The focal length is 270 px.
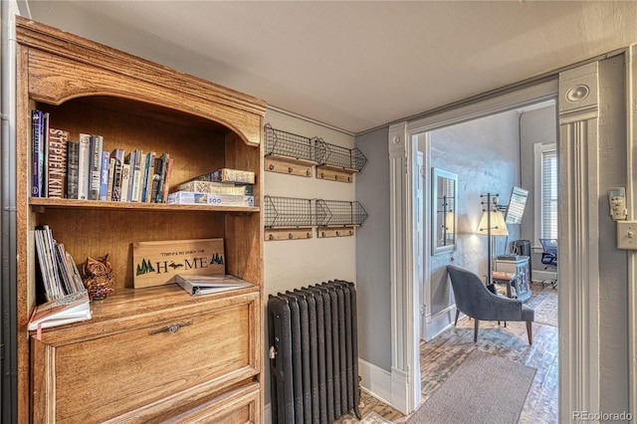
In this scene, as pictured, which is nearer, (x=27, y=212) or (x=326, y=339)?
(x=27, y=212)

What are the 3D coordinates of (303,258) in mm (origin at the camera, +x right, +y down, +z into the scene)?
(-116, 347, 2035)

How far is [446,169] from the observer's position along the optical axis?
3.60 meters

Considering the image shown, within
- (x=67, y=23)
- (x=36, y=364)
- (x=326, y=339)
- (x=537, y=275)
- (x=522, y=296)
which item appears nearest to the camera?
(x=36, y=364)

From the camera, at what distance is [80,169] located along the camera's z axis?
96 cm

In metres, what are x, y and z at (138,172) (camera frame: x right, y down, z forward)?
(-0.73, -0.16, 1.11)

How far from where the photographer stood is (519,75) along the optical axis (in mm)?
1446

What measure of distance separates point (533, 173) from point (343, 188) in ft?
18.9

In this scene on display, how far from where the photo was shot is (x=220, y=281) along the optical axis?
1.34 meters

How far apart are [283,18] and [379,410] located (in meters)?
2.54

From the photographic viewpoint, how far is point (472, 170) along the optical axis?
423cm

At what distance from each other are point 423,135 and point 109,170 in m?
3.02

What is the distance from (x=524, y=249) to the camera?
5.49m

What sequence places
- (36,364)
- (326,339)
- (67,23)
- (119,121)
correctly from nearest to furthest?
(36,364), (67,23), (119,121), (326,339)

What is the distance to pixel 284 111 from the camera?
1903mm

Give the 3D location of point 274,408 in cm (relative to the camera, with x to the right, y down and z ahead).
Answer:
(-28, 124, 171)

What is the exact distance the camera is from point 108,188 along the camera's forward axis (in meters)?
1.02

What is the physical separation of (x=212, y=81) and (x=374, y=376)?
2.45 meters

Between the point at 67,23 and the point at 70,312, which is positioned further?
the point at 67,23

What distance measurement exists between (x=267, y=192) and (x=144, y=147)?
744 millimetres

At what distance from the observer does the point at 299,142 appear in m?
2.00

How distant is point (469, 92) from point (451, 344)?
9.11 ft

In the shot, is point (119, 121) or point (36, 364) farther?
point (119, 121)
